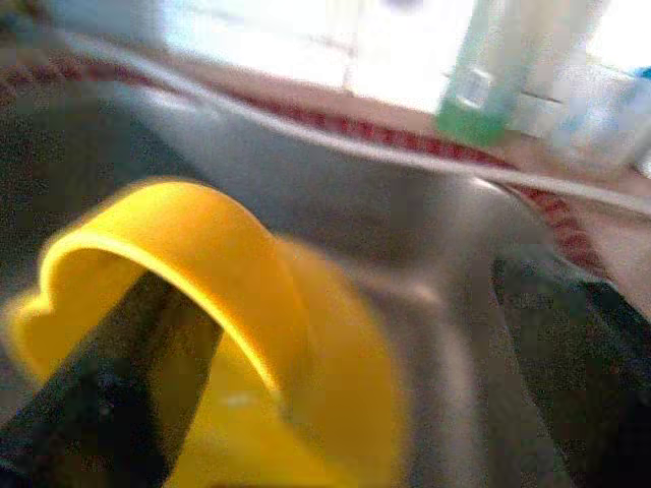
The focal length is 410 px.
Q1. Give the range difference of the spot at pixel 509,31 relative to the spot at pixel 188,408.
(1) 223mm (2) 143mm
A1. (1) 223mm

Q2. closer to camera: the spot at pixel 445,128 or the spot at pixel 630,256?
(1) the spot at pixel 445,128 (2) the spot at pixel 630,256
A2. (2) the spot at pixel 630,256

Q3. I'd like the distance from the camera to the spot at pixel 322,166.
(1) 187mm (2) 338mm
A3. (2) 338mm

